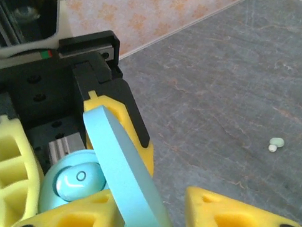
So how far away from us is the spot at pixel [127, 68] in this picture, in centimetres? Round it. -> Estimated at 63 cm.
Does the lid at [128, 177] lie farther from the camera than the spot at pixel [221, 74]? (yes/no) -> no
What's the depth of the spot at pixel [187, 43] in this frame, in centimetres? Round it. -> I'd estimate 64 cm.
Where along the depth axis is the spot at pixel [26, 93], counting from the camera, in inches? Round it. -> Looks like 5 in.
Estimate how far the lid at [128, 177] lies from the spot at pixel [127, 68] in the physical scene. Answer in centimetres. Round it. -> 58 cm
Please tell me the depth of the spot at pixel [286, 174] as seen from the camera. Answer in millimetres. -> Maybe 370 mm.
